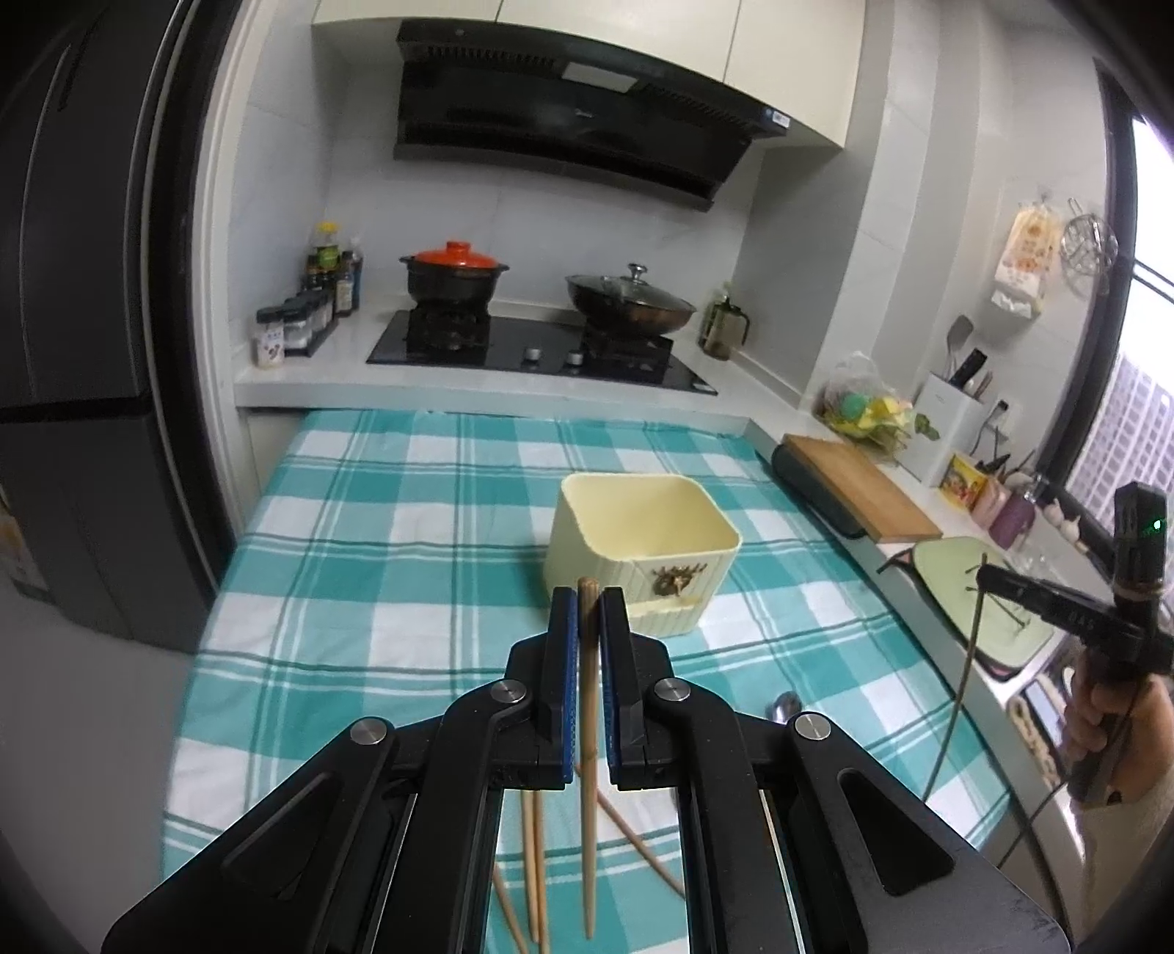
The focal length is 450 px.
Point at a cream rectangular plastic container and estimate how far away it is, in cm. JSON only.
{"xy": [650, 534], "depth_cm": 52.8}
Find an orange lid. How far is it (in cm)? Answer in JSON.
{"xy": [458, 253], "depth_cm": 85.0}
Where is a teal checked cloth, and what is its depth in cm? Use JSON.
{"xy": [385, 577], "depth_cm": 43.8}
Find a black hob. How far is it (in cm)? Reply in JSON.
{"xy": [422, 336], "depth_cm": 87.1}
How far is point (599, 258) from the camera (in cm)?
119.2
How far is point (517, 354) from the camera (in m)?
0.92
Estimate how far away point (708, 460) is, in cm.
81.8
